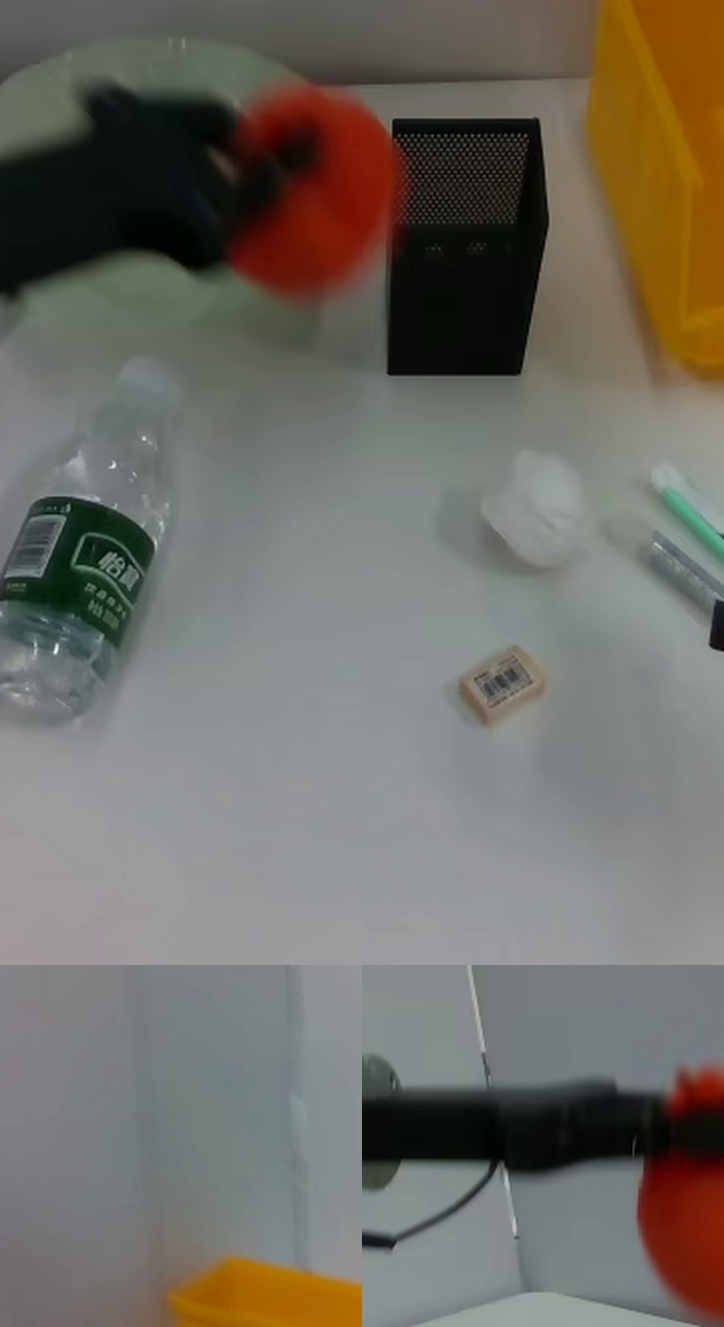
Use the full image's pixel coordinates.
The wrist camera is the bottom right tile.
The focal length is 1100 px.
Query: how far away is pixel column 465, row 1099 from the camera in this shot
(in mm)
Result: 443 mm
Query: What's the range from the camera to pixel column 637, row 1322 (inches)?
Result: 34.7 in
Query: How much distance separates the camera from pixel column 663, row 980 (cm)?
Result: 81.9 cm
